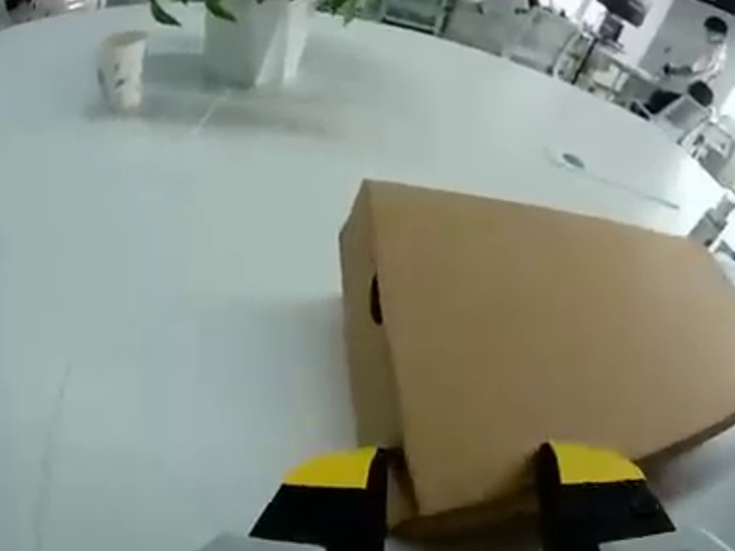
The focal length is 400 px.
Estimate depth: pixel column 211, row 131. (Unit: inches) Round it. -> I'd estimate 15 in.
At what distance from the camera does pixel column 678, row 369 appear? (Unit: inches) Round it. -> The camera is 6 in from pixel column 678, row 369.
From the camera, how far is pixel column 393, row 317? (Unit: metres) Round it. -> Depth: 0.14 m.
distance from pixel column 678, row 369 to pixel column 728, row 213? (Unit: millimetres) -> Around 336 mm.
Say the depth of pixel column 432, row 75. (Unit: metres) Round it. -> Pixel column 432, row 75 sits about 0.63 m away.
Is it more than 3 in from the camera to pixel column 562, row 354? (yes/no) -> Yes.
